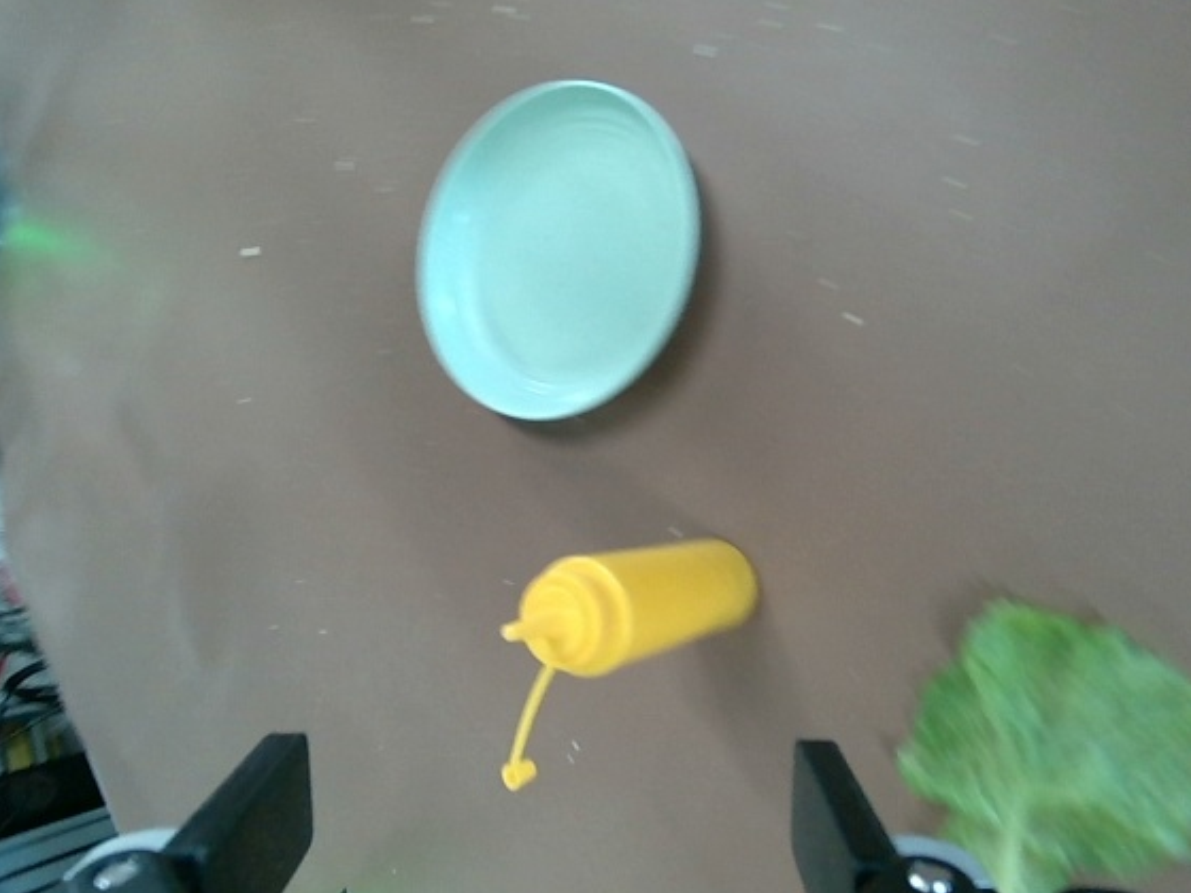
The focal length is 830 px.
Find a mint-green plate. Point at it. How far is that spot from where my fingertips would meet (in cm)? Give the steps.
Where the fingertips would meet: pixel (559, 758), depth ≈ 16.4 cm
Mint-green plate: pixel (558, 241), depth ≈ 50.6 cm
Ahead = object depth - fingertip depth = 50.6 - 16.4 = 34.2 cm
Right of the fingertips ≈ -2.3 cm
Down from the fingertips ≈ -19.3 cm
Total distance = √(ahead² + right² + down²) = √(34.2² + (-2.3)² + (-19.3)²) = 39.3 cm
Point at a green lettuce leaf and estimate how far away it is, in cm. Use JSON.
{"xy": [1072, 757], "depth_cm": 33.8}
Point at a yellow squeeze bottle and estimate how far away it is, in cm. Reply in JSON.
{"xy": [600, 613], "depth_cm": 31.6}
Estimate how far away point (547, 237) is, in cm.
51.0
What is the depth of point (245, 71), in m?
0.692
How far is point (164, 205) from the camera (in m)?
0.756
